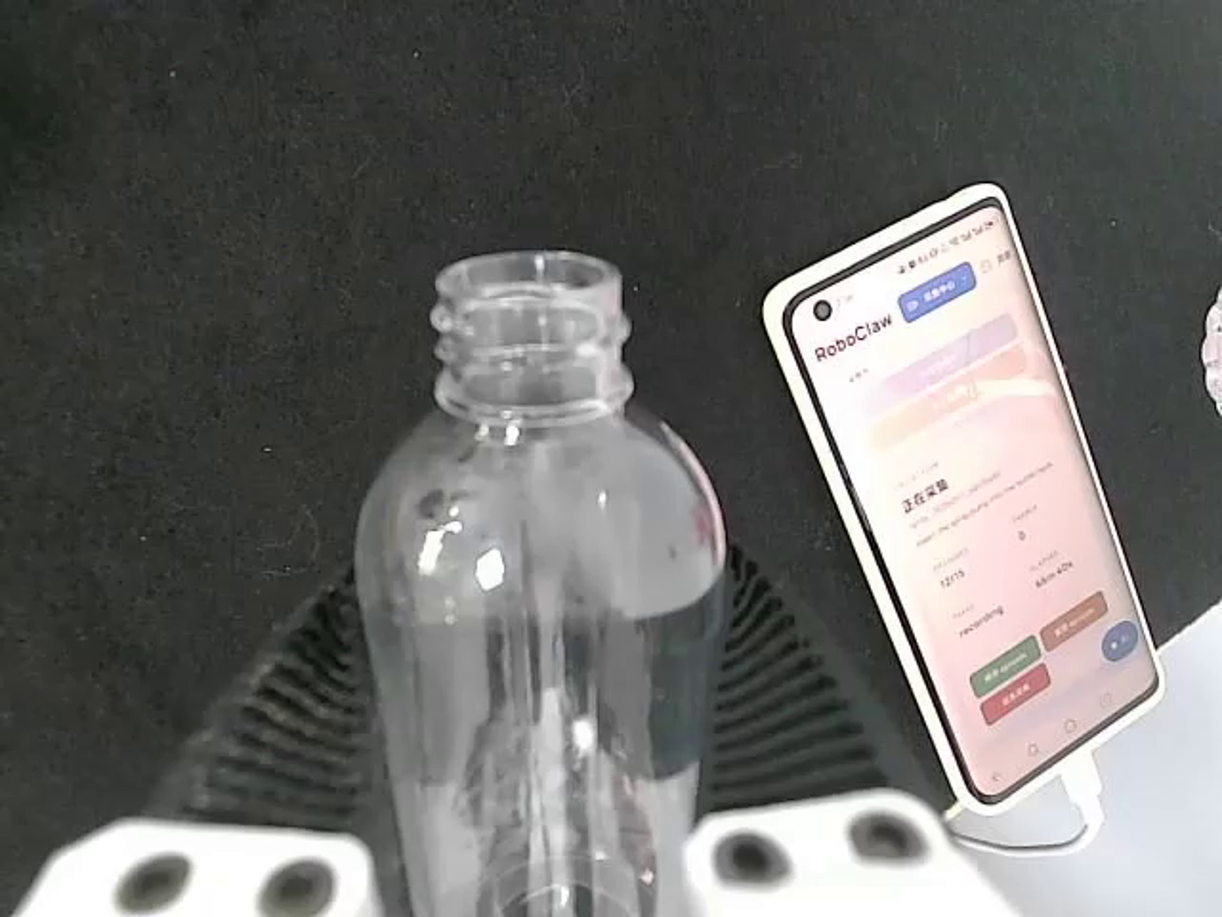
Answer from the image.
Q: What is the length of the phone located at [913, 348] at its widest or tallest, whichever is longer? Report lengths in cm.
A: 15.4 centimeters.
